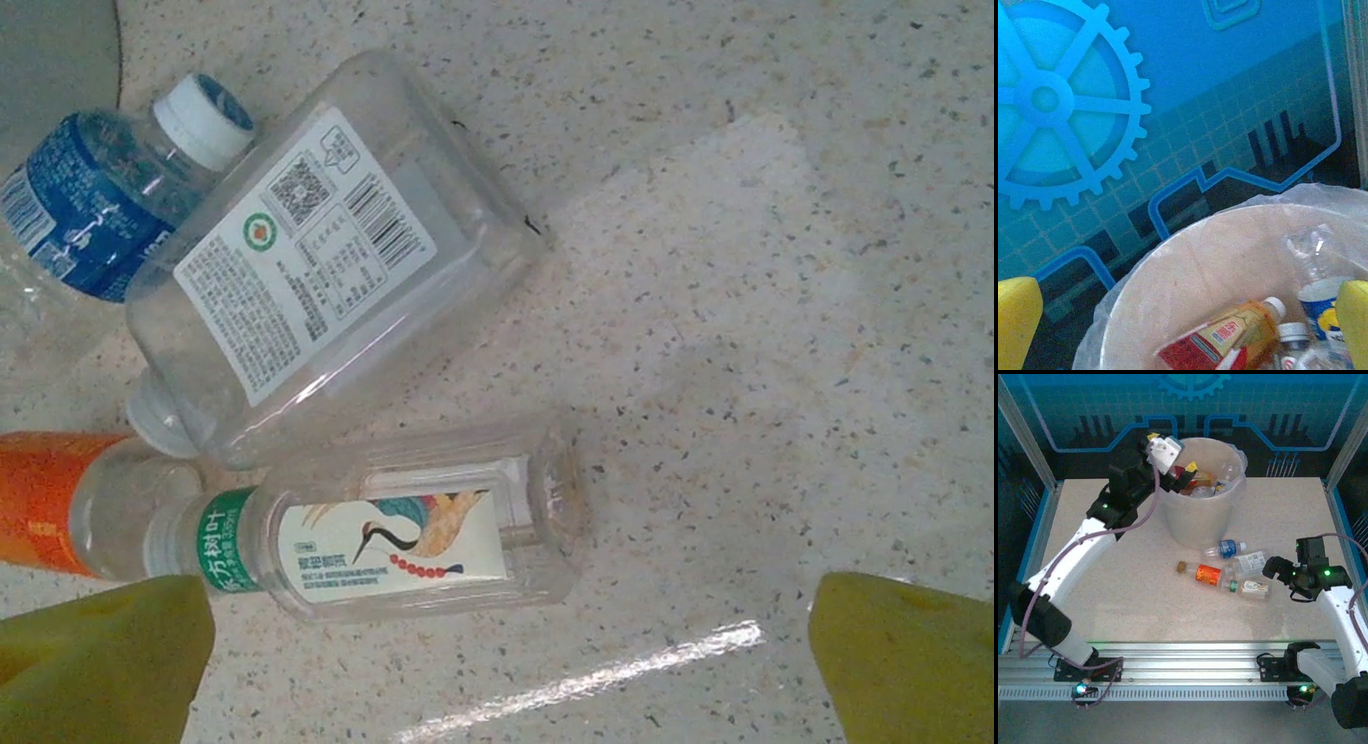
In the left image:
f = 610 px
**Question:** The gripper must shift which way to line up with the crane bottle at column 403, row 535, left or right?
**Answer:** left

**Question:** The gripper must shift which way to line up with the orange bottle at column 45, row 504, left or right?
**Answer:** left

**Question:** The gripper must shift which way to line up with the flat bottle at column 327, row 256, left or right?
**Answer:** left

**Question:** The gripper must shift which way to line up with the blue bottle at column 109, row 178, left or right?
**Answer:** left

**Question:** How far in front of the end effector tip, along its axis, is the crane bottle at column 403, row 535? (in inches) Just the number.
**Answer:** 2.8

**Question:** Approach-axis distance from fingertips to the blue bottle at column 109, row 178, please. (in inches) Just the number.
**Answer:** 6.0

